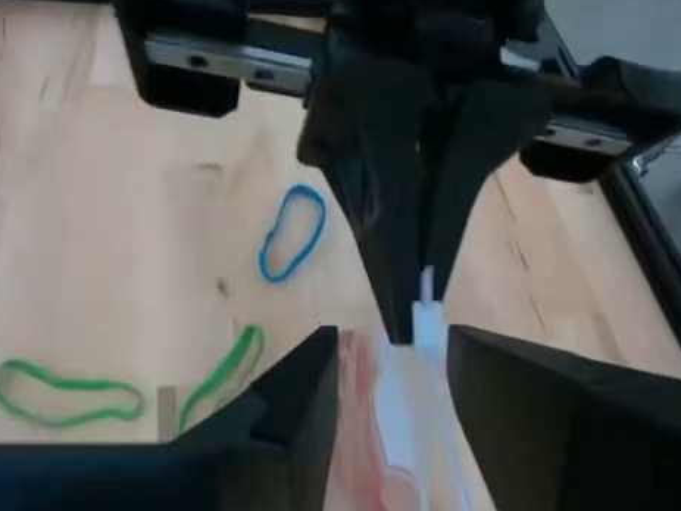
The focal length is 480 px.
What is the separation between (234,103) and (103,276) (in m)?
0.165

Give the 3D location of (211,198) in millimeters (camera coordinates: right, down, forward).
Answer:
(-89, -39, 328)

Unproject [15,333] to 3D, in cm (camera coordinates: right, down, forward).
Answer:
(-17.9, 4.3, 26.1)

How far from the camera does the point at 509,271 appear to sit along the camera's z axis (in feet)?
1.130

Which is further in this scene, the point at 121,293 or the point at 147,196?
the point at 147,196

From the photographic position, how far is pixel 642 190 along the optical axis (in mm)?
385

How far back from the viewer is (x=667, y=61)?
1.949 metres

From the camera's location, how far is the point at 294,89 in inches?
6.23

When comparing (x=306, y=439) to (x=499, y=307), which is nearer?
(x=306, y=439)

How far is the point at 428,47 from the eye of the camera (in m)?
0.144

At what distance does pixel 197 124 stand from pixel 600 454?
354 millimetres

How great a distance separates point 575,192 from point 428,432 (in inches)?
9.73

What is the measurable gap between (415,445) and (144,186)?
240 millimetres

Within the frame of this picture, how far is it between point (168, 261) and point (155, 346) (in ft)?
0.182

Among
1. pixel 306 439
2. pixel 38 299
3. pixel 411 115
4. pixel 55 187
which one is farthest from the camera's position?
pixel 55 187

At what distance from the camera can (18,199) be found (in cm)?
30.0

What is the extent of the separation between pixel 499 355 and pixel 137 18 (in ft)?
0.419

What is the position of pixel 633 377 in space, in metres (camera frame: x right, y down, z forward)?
(0.039, 0.016, 0.062)

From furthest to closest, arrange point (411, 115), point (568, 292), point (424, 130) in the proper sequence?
point (568, 292) > point (424, 130) > point (411, 115)

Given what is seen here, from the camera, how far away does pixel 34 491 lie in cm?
3.5

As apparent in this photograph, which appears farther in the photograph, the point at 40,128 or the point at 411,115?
the point at 40,128

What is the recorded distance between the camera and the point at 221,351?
27.8 cm

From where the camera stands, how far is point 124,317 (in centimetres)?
27.7
